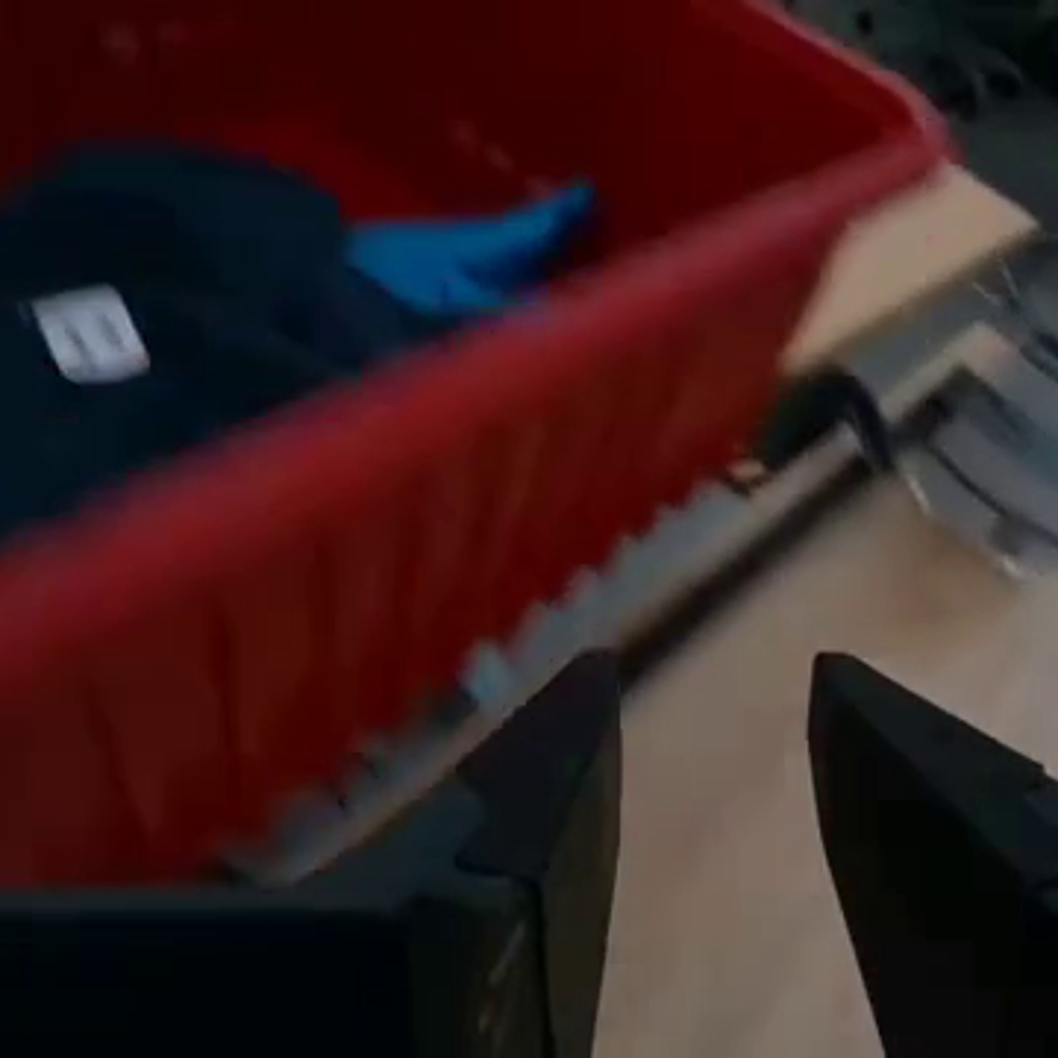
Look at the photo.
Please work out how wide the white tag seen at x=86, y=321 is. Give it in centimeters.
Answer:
3.3 centimeters
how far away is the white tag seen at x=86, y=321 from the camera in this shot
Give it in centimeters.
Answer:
39.5 centimeters
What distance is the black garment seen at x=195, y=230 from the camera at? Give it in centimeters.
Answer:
42.8 centimeters
